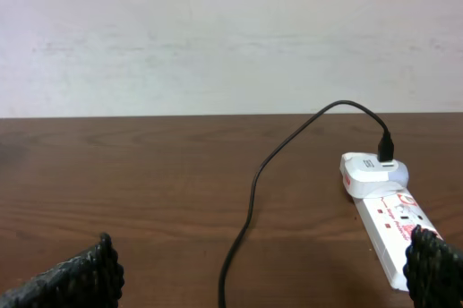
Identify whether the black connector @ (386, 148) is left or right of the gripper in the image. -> Right.
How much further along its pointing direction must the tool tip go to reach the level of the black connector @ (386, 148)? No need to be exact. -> 24 centimetres.
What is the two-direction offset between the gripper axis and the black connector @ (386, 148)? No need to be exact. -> 15 centimetres right; 5 centimetres down.
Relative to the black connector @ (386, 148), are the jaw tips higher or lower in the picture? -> Lower.
